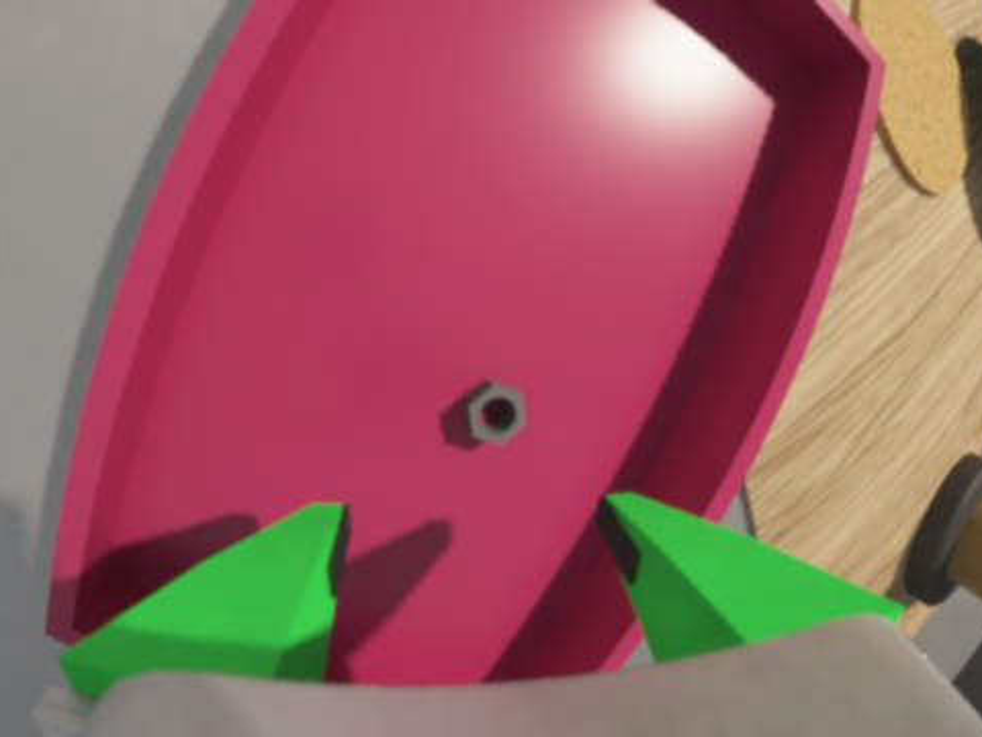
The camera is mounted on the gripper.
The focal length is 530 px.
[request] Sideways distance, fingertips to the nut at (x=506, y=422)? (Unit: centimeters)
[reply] 1.0 to the right
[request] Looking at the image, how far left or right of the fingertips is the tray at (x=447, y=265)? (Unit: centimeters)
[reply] 0.5 to the left
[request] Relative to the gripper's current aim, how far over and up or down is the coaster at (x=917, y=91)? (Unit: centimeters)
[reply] 18.8 to the right and 12.8 up
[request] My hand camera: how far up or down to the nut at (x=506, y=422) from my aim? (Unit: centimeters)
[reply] 0.8 up
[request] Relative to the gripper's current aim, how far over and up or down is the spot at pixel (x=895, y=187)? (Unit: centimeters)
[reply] 16.8 to the right and 8.4 up
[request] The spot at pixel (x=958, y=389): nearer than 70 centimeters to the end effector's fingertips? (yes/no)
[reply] yes
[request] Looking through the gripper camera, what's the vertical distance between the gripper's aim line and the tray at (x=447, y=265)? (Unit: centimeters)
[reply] 4.5 up
